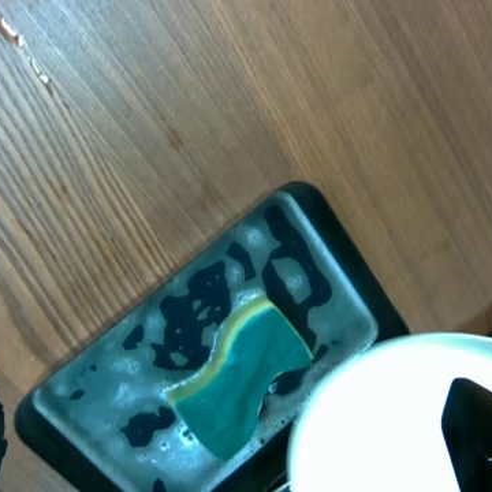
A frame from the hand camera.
Compared with the jaws, the tray near (100, 424) is off to the left.
I need to move sideways to line up with the green sponge near (260, 349), and the move is 3 centimeters to the right.
The gripper's remaining advance to be level with the tray near (100, 424) is 18 centimeters.
